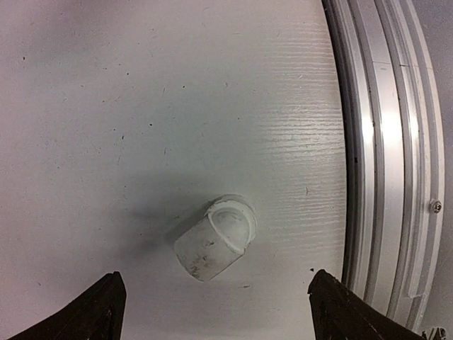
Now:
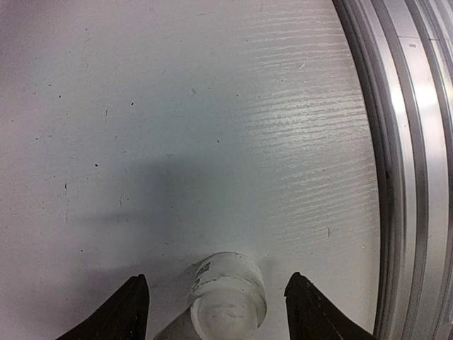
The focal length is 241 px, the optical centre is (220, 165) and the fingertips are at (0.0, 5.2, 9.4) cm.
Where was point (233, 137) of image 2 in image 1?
[249, 117]
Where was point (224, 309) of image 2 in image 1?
[230, 213]
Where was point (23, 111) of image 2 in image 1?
[93, 80]
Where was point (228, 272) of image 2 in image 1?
[234, 199]
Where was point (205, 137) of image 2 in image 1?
[230, 115]
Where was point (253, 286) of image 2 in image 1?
[249, 210]
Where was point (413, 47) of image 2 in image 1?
[384, 70]
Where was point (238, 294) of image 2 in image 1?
[239, 211]
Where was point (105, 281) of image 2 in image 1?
[139, 211]
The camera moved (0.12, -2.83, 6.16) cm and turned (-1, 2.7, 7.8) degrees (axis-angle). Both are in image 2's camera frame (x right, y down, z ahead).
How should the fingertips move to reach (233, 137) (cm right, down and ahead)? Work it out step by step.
Match in image 1: (249, 117)
Lens distortion: small
With the camera's turn undone = (249, 117) rotated by (1, -2.7, -7.8) degrees = (231, 110)
Shift in y = 110 − 137 = -27 px
Pixels from centre = 110 − 165 = -55 px
Depth = (focal length × move down − pixels from centre × move ahead) ÷ shift = (241 × (-2.83) − (-55) × 6.16) ÷ (-27) = (-682.03 − (-338.8)) ÷ (-27) = -343.23 ÷ (-27) = 12.7 cm
Right of the camera = (x − centre x) × depth ÷ focal length = (233 − 220) × 12.7 ÷ 241 = 0.7 cm
Down from the camera = (y − centre y) × depth ÷ focal length = (137 − 165) × 12.7 ÷ 241 = -1.5 cm
From the fingertips = (right, down, depth) − fingertips = (0.7, -1.5, 12.7) − (0.0, 5.2, 9.4) = (0.7, -6.7, 3.3) cm
Between the fingers? no
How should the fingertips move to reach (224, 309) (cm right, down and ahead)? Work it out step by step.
Match in image 1: (230, 213)
Lens distortion: too large to triangulate
Depth by eye ≈ 8.1 cm
Right of the camera ≈ 0.2 cm
Down from the camera ≈ 5.5 cm
From the fingertips = (right, down, depth) − fingertips = (0.2, 5.5, 8.1) − (0.0, 5.2, 9.4) = (0.2, 0.3, -1.3) cm
Between the fingers? yes
